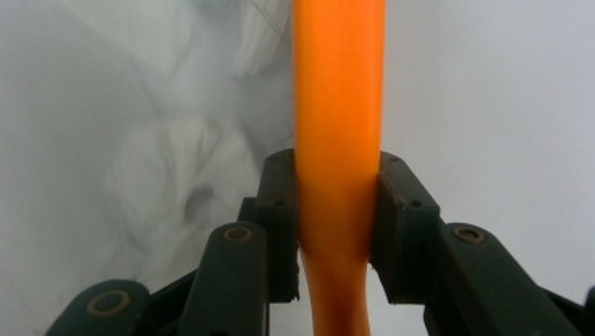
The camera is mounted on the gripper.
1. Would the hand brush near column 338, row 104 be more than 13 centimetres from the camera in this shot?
Nope
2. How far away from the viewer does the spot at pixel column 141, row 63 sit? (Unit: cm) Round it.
16 centimetres
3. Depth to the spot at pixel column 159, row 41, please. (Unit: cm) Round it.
16 centimetres
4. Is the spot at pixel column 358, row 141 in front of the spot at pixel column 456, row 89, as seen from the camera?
Yep
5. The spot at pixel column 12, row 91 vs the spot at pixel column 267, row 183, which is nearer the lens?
The spot at pixel column 267, row 183
